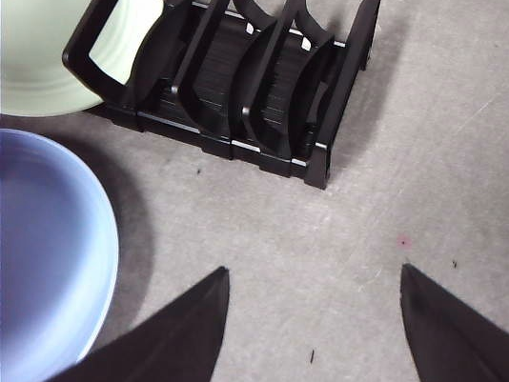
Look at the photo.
> How do I reposition the tool tip sideways and up or down so it's aimed at the green plate @ (48, 35)?
Just 199 millimeters left and 54 millimeters up.
> What's the spacing between the jaw tips and the blue plate @ (43, 254)?
256 millimeters, roughly.
> how far ahead along the gripper direction is the green plate @ (48, 35)
About 237 millimeters.
